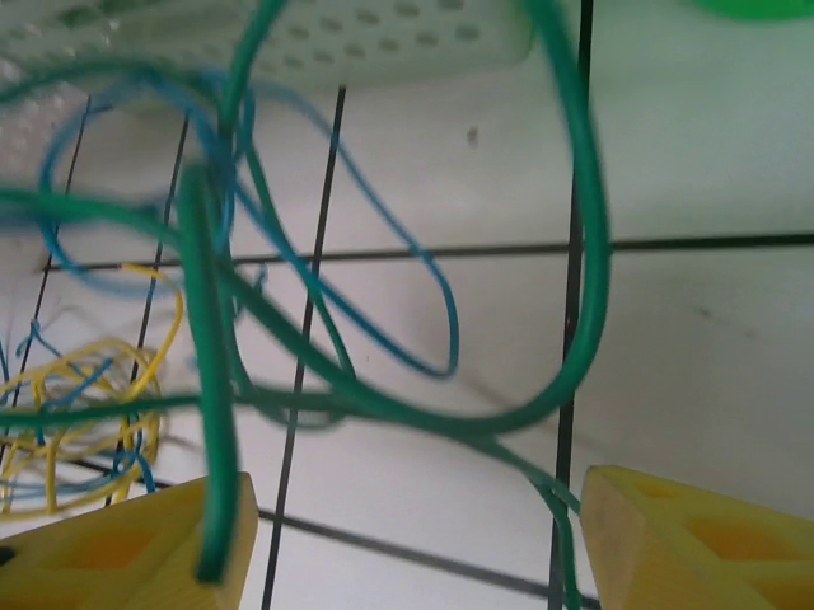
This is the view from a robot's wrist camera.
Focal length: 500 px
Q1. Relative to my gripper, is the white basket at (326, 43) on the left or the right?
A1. Left.

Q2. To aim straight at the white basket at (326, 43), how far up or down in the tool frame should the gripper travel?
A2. Up by 7.8 centimeters.

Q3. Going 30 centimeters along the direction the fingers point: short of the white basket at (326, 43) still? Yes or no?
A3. No.

